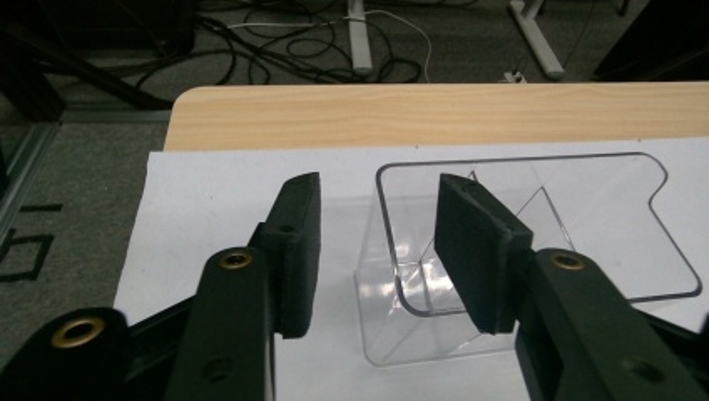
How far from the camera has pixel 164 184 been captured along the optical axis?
0.250 m

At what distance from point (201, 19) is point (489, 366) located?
158.7 centimetres

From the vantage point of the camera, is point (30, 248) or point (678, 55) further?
point (678, 55)

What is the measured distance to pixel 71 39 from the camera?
1198 millimetres

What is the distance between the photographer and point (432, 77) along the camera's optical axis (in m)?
1.319

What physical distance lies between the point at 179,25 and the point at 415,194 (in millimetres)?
1322

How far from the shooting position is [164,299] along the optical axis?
0.208 meters

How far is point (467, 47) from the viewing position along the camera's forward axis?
1434 mm

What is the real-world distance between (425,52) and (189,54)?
34.35 inches

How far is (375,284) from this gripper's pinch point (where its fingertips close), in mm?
116

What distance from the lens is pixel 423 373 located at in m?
0.199

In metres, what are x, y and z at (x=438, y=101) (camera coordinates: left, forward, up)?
(-0.081, 0.348, 0.096)

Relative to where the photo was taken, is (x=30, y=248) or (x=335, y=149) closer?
(x=335, y=149)

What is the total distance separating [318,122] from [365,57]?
1084 millimetres

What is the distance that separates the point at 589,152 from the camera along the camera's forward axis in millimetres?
298

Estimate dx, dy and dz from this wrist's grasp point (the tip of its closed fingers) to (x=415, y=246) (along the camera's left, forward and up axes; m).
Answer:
(-0.030, 0.124, -0.022)

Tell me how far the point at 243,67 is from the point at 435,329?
1.330m

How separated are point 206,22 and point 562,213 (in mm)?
1537

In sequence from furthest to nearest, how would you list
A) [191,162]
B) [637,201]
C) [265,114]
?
[265,114]
[191,162]
[637,201]

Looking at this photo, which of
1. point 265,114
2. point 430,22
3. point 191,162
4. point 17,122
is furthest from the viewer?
point 430,22

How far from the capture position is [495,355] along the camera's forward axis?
207 mm

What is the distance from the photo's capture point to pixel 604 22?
1589 mm

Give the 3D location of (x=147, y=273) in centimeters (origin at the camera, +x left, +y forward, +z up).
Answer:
(12.4, 21.6, -4.3)

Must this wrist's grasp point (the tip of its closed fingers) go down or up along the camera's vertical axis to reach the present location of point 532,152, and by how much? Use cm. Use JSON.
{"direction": "up", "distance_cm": 4.6}

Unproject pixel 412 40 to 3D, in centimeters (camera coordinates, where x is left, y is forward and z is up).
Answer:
(-22.7, 142.8, 63.2)

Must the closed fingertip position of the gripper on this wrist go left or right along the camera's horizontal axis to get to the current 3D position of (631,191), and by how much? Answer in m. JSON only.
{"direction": "right", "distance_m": 0.121}

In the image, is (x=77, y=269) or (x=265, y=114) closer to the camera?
(x=265, y=114)
